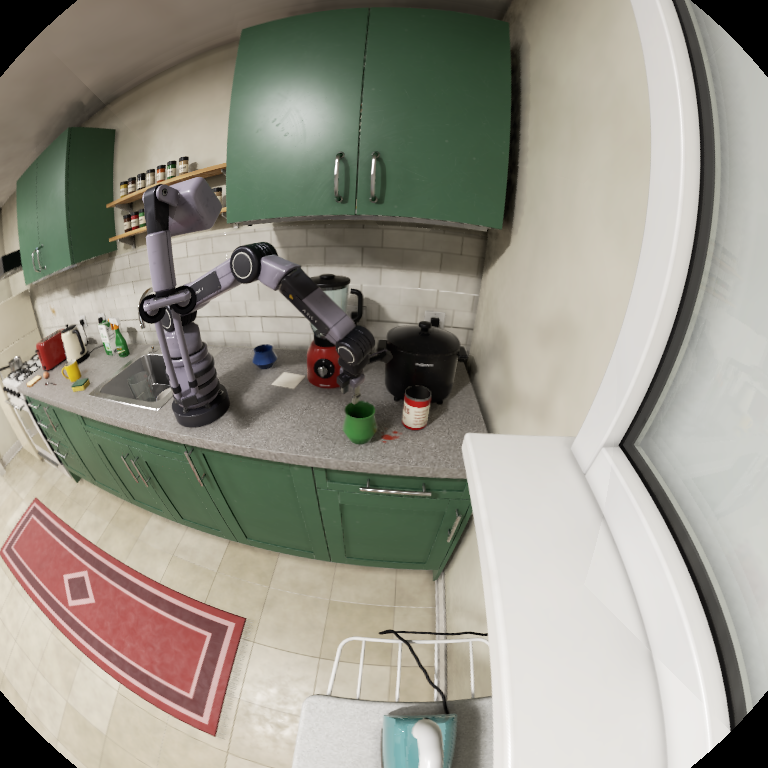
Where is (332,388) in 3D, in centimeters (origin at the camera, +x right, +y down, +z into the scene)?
(-17.8, 1.6, 101.1)

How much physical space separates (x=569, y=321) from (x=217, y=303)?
1.35 m

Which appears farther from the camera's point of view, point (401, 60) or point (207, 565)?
point (207, 565)

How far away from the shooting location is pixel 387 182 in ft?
2.13

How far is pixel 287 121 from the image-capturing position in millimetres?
553

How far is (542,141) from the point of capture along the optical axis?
0.47 metres

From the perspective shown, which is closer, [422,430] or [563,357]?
[563,357]

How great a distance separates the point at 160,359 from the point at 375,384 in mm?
1125

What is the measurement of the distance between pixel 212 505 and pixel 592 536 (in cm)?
127.4

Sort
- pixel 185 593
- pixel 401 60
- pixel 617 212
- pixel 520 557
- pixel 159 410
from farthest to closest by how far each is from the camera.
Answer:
pixel 185 593 > pixel 159 410 > pixel 401 60 > pixel 617 212 > pixel 520 557

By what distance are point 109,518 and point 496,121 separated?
106.67 inches

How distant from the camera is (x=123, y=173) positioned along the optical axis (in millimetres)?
807

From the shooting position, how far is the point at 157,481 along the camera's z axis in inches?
39.59

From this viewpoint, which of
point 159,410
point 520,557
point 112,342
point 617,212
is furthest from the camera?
point 112,342

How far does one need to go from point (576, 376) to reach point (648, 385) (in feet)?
0.74

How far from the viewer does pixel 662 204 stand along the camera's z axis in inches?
5.90

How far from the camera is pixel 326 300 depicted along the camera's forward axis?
54.0 centimetres

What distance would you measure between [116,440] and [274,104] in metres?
1.38

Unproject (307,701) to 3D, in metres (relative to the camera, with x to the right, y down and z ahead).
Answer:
(-0.125, 0.518, 0.269)

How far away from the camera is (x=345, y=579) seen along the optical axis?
1.23m

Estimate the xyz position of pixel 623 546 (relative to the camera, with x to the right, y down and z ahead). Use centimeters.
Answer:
(23.5, 16.0, 19.2)

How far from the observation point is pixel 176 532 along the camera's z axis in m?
1.28

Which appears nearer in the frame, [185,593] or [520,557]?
[520,557]
